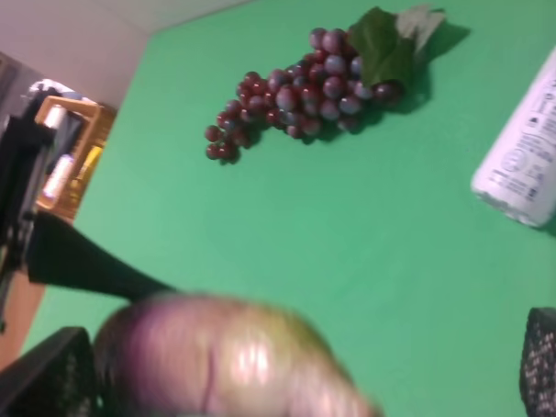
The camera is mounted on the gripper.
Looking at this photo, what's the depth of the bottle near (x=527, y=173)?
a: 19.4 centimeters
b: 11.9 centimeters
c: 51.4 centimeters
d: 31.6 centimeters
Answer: d
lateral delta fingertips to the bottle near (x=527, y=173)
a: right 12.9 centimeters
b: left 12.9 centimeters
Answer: a
